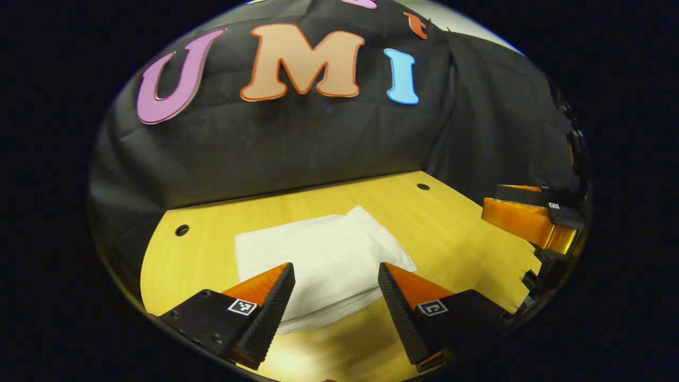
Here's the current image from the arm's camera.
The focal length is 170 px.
Could you estimate how far the surface at <310, 321> is from the camera, in m?
0.144 m.
What's the distance between the surface at <385, 309> and the surface at <310, 321>, in m?
0.097 m.
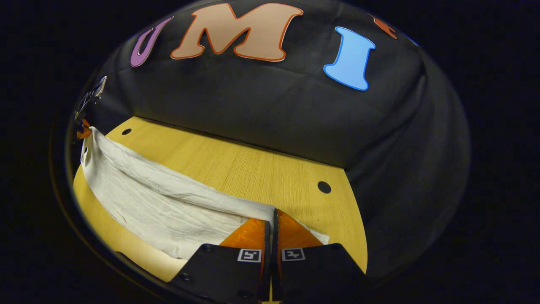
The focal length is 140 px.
Could you estimate how far the black cloth wall at <261, 109> is from the camera, in m?
0.346 m.
What's the distance between the surface at <279, 213> and the black cloth wall at <261, 109>, in m?
0.302 m.
